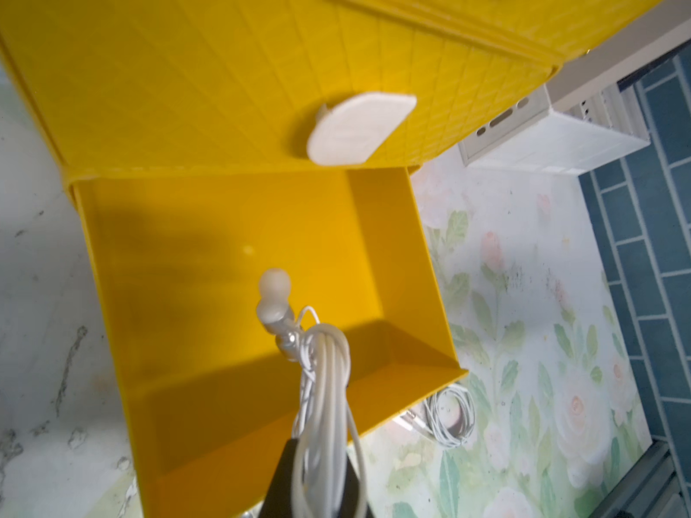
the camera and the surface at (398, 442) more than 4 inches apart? Yes.
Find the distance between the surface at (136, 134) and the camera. Maybe 8.1 centimeters.
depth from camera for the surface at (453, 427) 26.5 centimeters from the camera.
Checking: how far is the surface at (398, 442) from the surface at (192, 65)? It comes to 25.3 centimeters.
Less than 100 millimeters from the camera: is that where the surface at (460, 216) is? No.
